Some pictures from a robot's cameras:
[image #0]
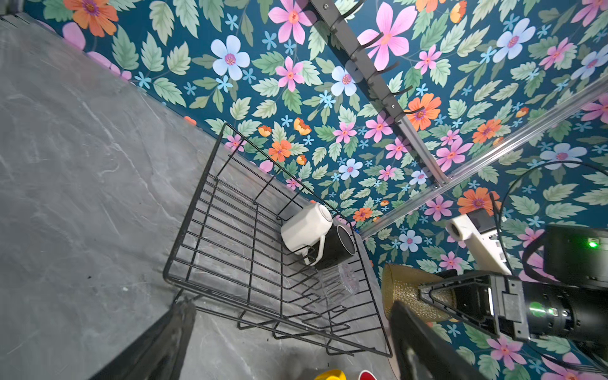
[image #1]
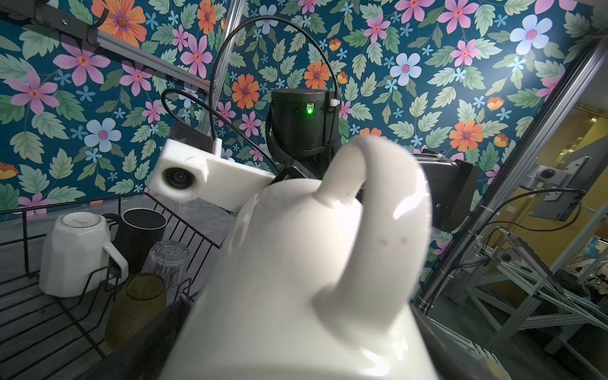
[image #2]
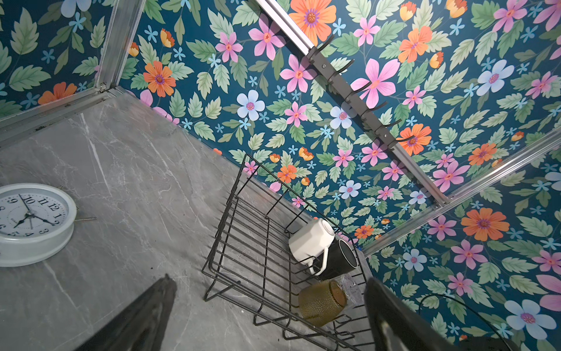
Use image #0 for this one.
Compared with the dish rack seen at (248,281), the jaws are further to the right in the image.
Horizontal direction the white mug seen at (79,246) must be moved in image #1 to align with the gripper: right.
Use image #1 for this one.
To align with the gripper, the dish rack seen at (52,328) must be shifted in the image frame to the right.
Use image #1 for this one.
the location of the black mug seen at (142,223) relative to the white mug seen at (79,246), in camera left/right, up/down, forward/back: 3.1 centimeters right, 1.9 centimeters up and 9.4 centimeters forward
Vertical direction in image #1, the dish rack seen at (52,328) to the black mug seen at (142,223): up.
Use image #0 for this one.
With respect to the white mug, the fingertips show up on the left side of the frame.
